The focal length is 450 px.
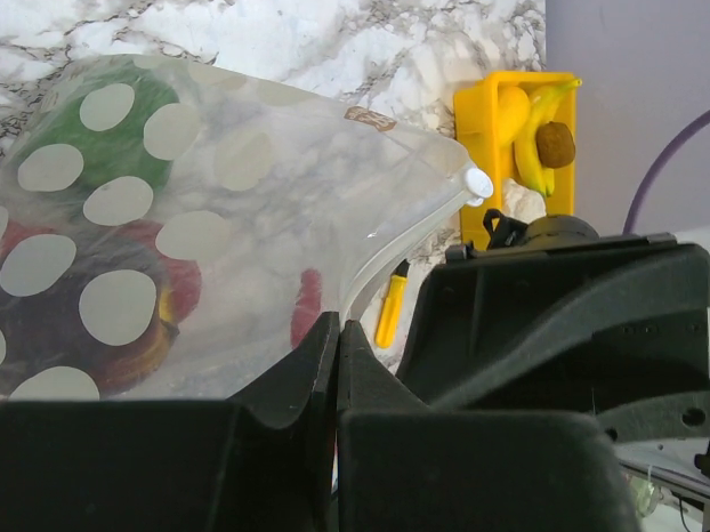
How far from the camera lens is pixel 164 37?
1.012 ft

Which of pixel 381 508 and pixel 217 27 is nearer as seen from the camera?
pixel 381 508

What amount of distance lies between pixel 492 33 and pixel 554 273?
543 millimetres

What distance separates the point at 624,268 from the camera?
0.501 ft

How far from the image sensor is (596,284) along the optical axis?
0.491ft

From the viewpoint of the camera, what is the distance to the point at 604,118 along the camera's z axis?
71.5cm

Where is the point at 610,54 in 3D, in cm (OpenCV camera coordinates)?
(39.2, -32.5, 68.4)

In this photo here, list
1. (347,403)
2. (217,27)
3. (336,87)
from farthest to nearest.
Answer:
(336,87) → (217,27) → (347,403)

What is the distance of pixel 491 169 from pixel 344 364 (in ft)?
1.587

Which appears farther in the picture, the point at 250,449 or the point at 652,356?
the point at 652,356

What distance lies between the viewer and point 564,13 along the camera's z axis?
70.8 cm

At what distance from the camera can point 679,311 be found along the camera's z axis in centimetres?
15.4

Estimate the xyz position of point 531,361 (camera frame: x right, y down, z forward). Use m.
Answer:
(0.058, 0.031, 0.145)

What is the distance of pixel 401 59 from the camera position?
478mm

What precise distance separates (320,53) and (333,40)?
0.022 metres

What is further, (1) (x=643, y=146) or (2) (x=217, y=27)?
(1) (x=643, y=146)

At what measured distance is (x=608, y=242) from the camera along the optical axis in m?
0.176

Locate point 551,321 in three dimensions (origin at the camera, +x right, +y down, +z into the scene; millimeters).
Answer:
(65, 18, 146)

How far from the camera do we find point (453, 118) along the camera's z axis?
1.833ft

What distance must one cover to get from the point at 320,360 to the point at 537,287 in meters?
0.104

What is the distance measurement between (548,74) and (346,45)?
1.034 ft

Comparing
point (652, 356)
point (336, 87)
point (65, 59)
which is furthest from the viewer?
point (336, 87)
